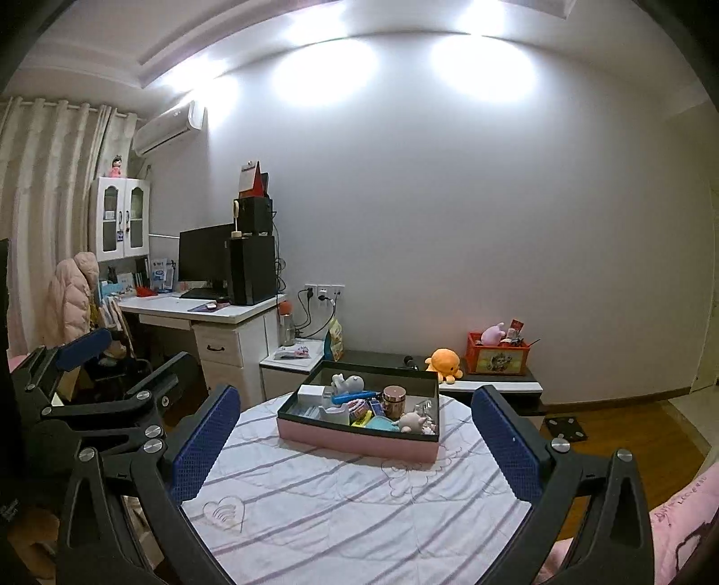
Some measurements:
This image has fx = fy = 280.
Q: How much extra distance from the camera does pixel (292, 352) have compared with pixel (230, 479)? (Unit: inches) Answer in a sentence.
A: Relative to the camera, pixel (292, 352) is deeper than pixel (230, 479) by 43.4 inches.
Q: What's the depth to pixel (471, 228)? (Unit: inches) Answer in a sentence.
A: The camera is separated from pixel (471, 228) by 53.1 inches.
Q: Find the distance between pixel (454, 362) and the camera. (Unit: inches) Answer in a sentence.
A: The z-distance from the camera to pixel (454, 362) is 49.1 inches.
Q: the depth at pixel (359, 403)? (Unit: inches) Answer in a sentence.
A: The photo places pixel (359, 403) at a depth of 19.5 inches.
